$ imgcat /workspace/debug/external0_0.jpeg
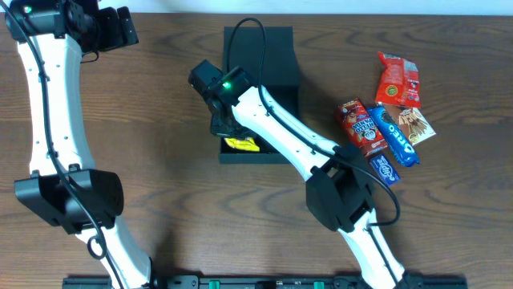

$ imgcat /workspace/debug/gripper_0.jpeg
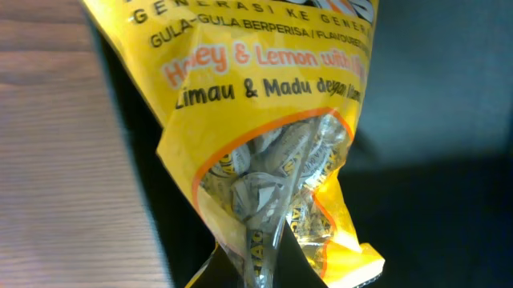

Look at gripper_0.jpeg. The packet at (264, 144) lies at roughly 8.0 cm from the camera.
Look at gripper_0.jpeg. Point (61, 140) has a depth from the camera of 17.2 cm.
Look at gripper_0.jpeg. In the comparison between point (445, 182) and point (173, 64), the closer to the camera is point (173, 64).
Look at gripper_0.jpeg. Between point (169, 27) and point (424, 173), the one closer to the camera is point (169, 27).
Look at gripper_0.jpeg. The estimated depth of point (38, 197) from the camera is 18.8 cm.
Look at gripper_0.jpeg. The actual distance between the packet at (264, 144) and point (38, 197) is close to 19.7 cm.
